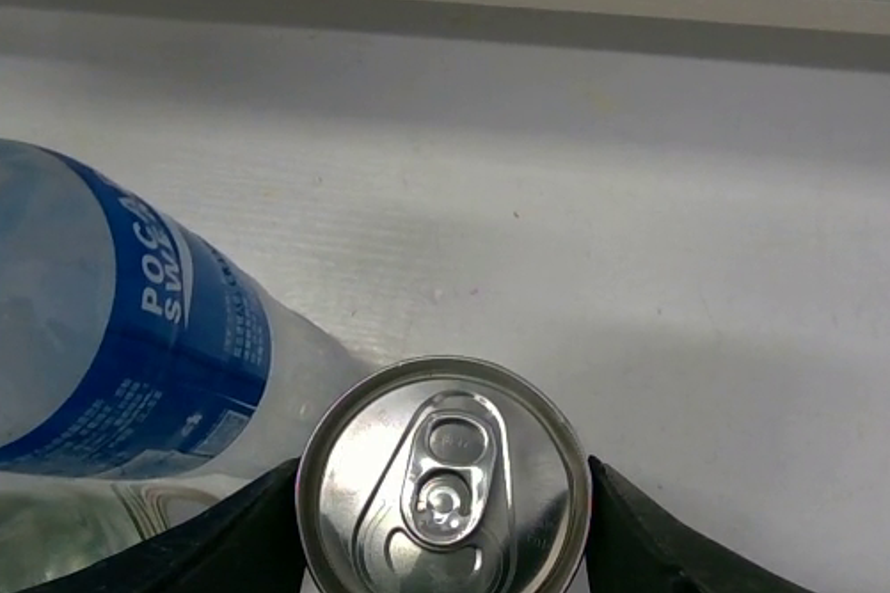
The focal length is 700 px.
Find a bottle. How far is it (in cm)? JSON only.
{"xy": [75, 336], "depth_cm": 11.7}
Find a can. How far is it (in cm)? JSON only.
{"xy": [443, 494], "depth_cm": 12.4}
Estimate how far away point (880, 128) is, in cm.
28.0
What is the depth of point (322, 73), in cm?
30.1
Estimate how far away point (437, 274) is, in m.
0.284
